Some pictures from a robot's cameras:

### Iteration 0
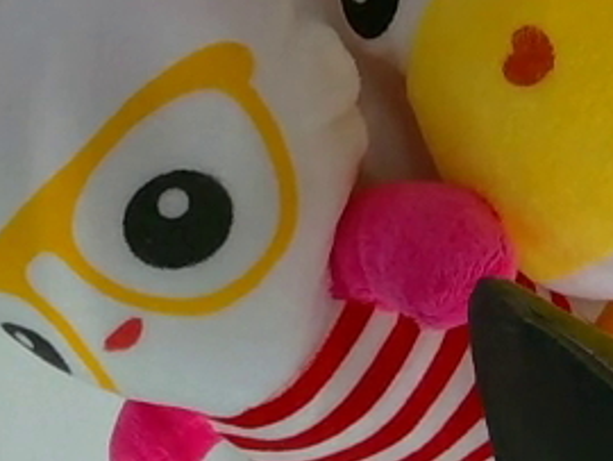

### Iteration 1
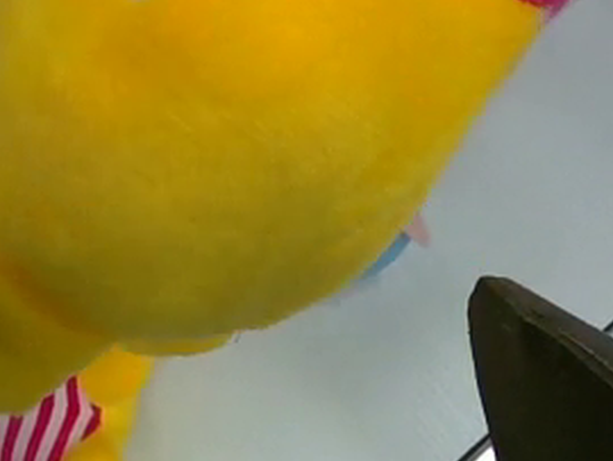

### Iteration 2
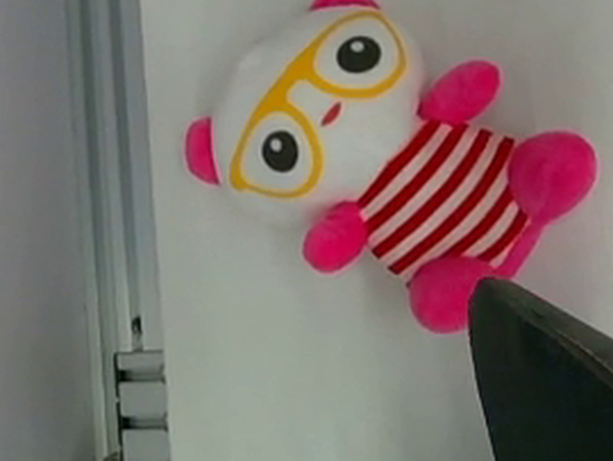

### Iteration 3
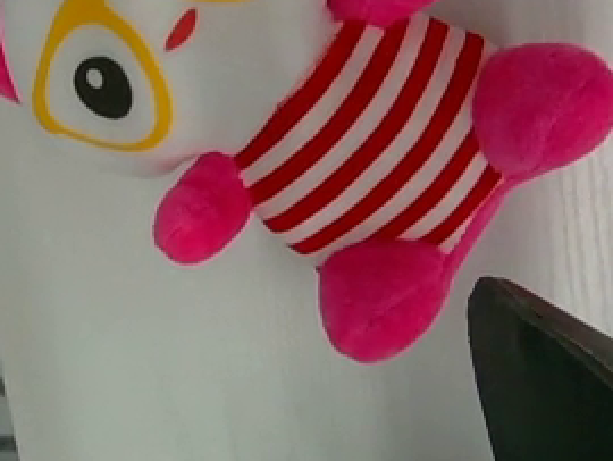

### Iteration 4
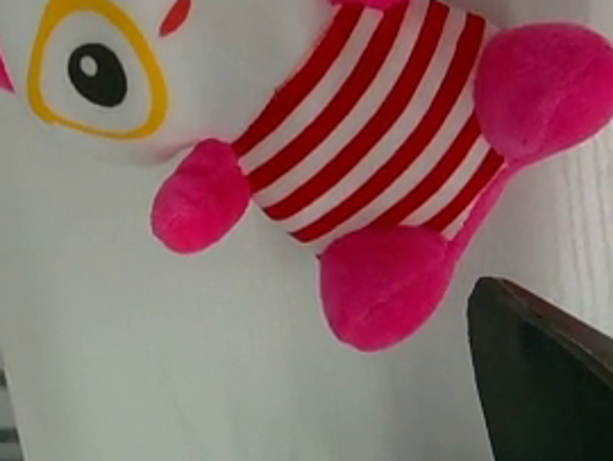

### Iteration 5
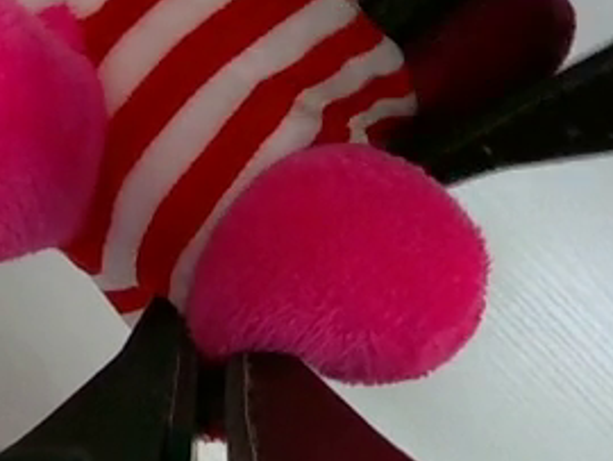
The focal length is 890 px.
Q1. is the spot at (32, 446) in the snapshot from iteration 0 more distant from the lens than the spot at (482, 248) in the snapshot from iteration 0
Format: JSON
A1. {"result": true}

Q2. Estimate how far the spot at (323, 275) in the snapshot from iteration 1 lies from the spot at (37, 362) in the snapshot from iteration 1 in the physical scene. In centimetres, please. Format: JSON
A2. {"result_cm": 5.6}

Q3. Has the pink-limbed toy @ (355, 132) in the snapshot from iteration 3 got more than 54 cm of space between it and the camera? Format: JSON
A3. {"result": false}

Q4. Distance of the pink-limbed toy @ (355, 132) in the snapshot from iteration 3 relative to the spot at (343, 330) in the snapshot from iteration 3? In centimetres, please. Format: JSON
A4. {"result_cm": 5.9}

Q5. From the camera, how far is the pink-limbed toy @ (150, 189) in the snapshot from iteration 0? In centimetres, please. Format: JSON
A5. {"result_cm": 17.1}

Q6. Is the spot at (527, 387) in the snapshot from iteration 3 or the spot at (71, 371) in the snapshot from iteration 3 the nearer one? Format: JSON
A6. {"result": "spot at (527, 387) in the snapshot from iteration 3"}

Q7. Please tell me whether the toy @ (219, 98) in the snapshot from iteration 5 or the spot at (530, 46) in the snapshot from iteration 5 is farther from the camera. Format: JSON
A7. {"result": "spot at (530, 46) in the snapshot from iteration 5"}

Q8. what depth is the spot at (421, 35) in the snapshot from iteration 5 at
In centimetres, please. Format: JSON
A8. {"result_cm": 15.4}

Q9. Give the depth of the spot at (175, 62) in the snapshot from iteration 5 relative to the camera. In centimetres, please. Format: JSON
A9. {"result_cm": 11.5}

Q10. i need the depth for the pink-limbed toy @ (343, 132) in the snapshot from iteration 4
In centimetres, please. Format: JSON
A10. {"result_cm": 25.8}

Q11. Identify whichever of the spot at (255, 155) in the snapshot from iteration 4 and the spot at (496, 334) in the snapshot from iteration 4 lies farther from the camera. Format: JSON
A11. {"result": "spot at (255, 155) in the snapshot from iteration 4"}

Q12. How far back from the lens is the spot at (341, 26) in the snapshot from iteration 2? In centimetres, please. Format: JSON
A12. {"result_cm": 44.3}

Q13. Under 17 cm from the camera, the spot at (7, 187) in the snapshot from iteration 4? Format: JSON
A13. {"result": false}

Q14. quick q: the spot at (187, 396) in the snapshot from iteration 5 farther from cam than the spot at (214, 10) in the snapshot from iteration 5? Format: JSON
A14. {"result": false}

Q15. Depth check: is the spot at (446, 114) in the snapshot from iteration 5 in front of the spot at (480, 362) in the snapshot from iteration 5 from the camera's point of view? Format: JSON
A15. {"result": true}

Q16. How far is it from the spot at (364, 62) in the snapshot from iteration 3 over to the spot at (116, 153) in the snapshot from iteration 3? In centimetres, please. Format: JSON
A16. {"result_cm": 8.2}

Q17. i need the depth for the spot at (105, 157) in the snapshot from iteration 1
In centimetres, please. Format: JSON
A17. {"result_cm": 13.2}

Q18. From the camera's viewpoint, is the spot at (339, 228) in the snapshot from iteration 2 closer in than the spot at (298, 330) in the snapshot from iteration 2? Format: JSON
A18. {"result": true}

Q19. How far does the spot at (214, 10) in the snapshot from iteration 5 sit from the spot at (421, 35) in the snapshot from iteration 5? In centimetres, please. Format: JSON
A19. {"result_cm": 4.8}

